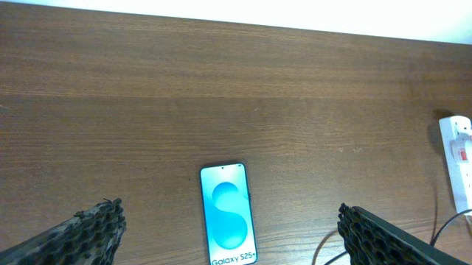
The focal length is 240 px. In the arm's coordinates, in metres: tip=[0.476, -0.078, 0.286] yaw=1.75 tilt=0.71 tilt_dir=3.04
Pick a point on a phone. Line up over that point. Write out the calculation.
Phone: pixel (223, 179)
Spot straight below the gripper: (191, 193)
Gap right in the image ≈ 0.050 m
Gap up in the image ≈ 0.021 m
Image right, in the arm's axes = (cos(yaw), sin(yaw)) = (cos(1.75), sin(1.75)) = (-0.178, 0.984)
Image up, in the arm's axes = (-sin(yaw), cos(yaw)) = (-0.984, -0.178)
Move = gap right × image right + gap up × image up = 0.050 × (-0.178, 0.984) + 0.021 × (-0.984, -0.178) = (-0.030, 0.045) m
New position = tip + move = (0.476, -0.078) + (-0.030, 0.045) = (0.446, -0.033) m
Distance to move = √((-0.030)² + 0.045²) = 0.054 m
Lined up before the move (within 0.02 m)? 0.054 ≥ 0.02, so no
